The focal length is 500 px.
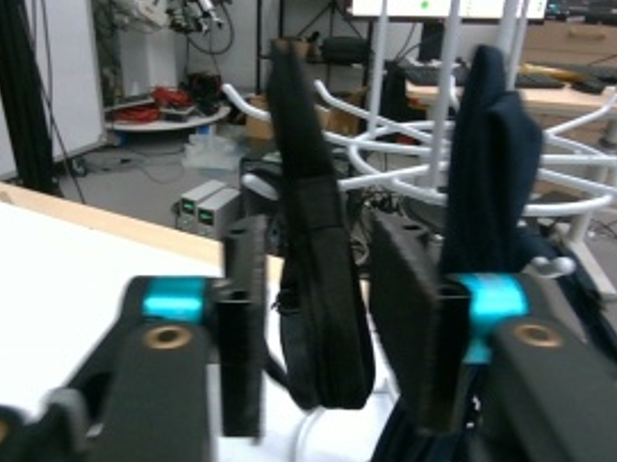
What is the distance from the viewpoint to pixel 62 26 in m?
2.160

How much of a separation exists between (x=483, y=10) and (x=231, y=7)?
220.4cm

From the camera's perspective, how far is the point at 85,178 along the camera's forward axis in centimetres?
234.7

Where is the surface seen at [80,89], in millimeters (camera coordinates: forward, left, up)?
(2337, 1114, 691)

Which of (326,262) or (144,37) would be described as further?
(144,37)

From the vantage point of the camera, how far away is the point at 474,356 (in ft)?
0.264

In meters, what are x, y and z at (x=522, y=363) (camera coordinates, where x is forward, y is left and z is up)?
(0.064, -0.027, -0.017)

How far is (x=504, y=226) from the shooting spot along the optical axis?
0.088 meters

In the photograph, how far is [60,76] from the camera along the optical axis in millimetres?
2213

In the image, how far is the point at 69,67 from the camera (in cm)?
225.3

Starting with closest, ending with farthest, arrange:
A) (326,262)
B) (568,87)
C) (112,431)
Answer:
1. (112,431)
2. (326,262)
3. (568,87)

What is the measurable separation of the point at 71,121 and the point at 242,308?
102.04 inches

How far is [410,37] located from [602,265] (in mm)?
1466

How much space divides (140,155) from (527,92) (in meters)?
1.996

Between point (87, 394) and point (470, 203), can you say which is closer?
point (87, 394)

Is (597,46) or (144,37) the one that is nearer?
(597,46)

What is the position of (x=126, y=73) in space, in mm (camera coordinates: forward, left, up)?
(2961, 1120, 964)

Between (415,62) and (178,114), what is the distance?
5.450 ft

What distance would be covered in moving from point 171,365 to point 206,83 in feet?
10.899

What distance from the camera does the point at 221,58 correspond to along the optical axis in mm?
3456

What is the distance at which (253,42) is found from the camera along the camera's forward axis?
11.019ft

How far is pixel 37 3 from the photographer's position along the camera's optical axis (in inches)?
79.92

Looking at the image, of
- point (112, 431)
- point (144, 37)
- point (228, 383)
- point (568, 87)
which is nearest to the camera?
point (112, 431)
